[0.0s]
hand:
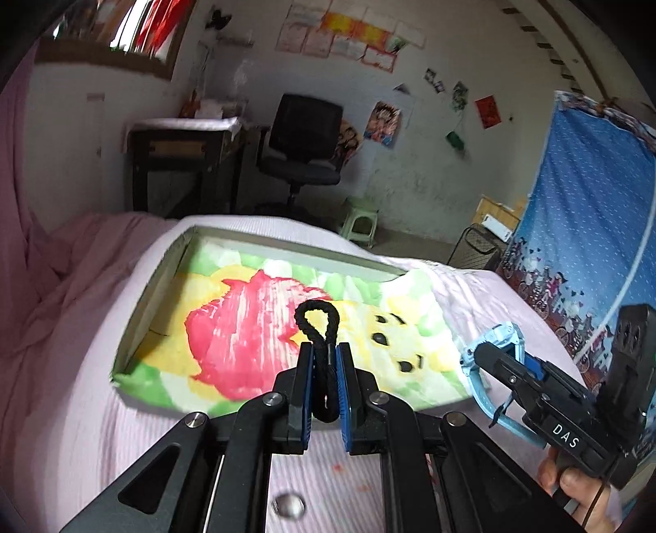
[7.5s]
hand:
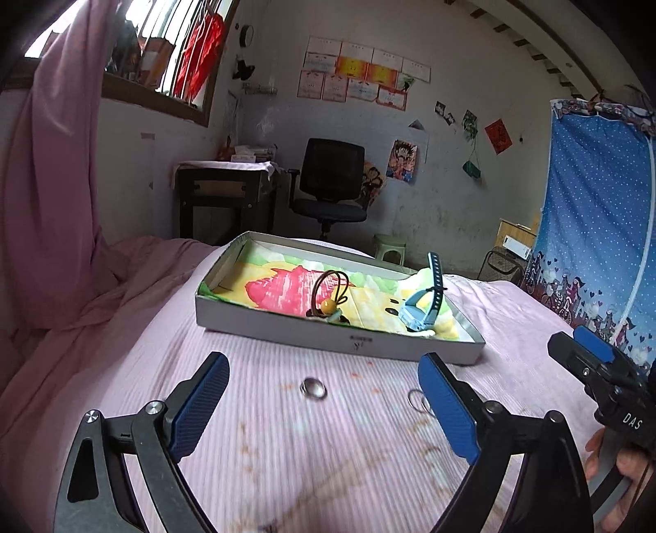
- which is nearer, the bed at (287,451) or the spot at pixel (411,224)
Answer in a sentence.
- The bed at (287,451) sits closer.
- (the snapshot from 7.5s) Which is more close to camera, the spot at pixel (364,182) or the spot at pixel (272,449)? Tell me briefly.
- Looks like the spot at pixel (272,449).
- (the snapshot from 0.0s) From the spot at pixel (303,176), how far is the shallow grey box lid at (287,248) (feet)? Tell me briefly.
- Approximately 3.8 feet.
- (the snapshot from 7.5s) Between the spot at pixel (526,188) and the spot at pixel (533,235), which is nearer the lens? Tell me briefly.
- Closer: the spot at pixel (533,235)
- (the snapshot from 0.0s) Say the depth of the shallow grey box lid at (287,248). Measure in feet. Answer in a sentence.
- That's 1.2 feet.
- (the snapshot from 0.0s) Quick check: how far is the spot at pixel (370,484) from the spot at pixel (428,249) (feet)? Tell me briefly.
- roughly 8.1 feet
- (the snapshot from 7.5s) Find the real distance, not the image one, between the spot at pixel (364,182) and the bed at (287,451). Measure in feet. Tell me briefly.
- Roughly 7.2 feet in a straight line.
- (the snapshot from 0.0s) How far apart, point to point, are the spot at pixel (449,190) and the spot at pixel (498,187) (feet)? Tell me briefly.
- ~2.5 feet
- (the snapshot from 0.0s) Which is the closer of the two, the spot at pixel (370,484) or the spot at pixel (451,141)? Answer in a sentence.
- I'd say the spot at pixel (370,484).
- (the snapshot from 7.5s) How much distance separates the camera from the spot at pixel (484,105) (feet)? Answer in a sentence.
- Its depth is about 5.6 feet.
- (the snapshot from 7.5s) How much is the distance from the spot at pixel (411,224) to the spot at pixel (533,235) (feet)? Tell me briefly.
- About 3.9 feet apart.
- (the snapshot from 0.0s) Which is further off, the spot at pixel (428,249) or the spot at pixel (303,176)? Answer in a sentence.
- That would be the spot at pixel (428,249).
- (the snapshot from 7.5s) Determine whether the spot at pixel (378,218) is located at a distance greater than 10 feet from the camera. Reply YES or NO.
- NO
